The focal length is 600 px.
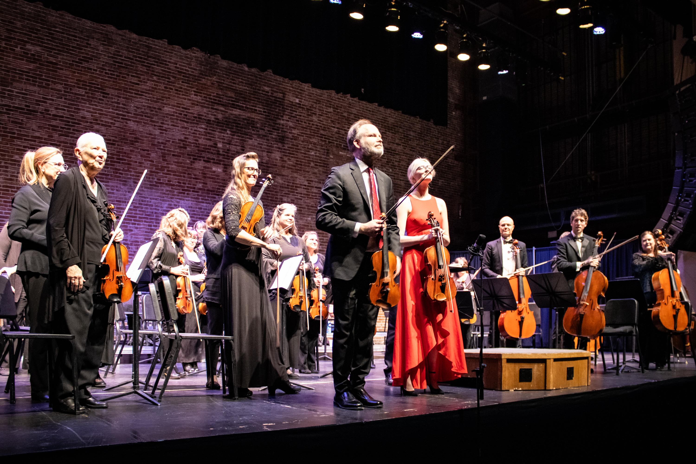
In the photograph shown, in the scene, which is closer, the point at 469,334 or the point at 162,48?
the point at 469,334

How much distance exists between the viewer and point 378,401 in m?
3.31

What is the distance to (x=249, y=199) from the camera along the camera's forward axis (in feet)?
13.4

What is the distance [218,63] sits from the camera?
35.4ft

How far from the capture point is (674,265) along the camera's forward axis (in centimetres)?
675

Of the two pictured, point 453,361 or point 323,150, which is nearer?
point 453,361

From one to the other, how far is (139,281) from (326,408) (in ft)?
7.83

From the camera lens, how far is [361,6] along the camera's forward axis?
31.6 feet

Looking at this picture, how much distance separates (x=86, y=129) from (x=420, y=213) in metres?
6.98

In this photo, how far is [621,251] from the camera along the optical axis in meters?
12.6

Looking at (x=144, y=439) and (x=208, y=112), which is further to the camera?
(x=208, y=112)

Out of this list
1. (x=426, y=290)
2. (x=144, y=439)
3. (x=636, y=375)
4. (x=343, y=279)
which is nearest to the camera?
(x=144, y=439)

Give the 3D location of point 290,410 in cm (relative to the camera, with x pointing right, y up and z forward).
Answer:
(-31, -97, 326)

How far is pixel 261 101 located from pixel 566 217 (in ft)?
23.0

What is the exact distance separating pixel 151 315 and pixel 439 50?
32.7 ft

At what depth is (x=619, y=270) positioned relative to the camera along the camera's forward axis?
495 inches

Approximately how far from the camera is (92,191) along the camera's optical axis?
3.47 m

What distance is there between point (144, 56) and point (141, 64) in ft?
0.48

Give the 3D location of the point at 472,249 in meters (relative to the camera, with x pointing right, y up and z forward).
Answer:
(0.85, -0.12, 4.07)

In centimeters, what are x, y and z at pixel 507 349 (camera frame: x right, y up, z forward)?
(128, -95, 479)

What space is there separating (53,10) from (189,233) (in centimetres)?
493

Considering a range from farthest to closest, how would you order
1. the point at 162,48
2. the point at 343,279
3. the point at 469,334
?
the point at 162,48 > the point at 469,334 > the point at 343,279

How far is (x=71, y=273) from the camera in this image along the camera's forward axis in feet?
10.4
